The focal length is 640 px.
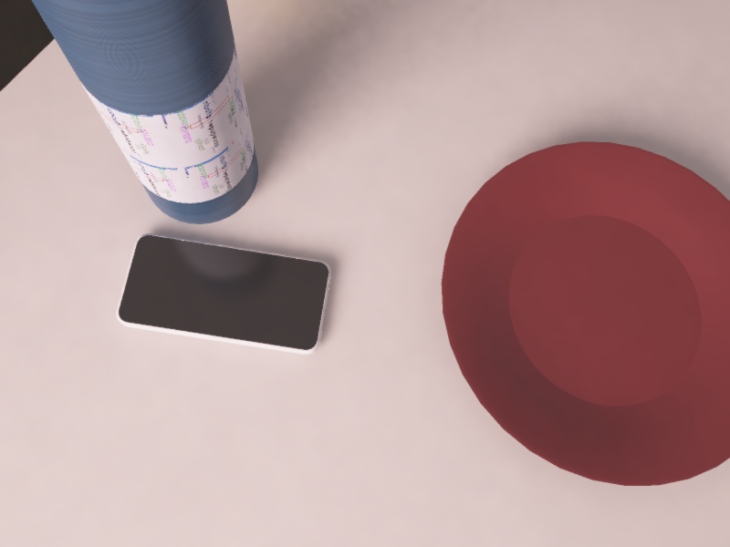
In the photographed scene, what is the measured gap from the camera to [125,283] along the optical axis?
1.522 feet

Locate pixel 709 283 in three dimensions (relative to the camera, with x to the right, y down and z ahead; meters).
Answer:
(0.267, 0.007, 0.497)

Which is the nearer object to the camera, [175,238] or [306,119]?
[175,238]

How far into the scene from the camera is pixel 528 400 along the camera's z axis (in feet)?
1.492

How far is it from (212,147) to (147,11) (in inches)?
4.97

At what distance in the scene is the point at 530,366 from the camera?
1.540ft

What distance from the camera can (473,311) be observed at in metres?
0.469

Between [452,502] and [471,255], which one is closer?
[452,502]

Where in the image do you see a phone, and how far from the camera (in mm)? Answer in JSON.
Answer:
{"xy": [225, 294], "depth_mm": 467}

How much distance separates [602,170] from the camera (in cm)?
51.1

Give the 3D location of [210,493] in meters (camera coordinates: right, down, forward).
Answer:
(-0.104, 0.148, 0.433)

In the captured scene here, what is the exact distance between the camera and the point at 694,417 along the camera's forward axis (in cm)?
46.0

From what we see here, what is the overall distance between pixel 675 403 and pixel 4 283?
0.495 meters

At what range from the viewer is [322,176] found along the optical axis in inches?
20.06

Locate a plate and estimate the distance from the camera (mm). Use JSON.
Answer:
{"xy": [598, 311], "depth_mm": 487}

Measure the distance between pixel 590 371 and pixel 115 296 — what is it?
353 millimetres

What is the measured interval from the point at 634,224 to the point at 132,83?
15.23 inches

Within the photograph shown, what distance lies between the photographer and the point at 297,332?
46.2cm
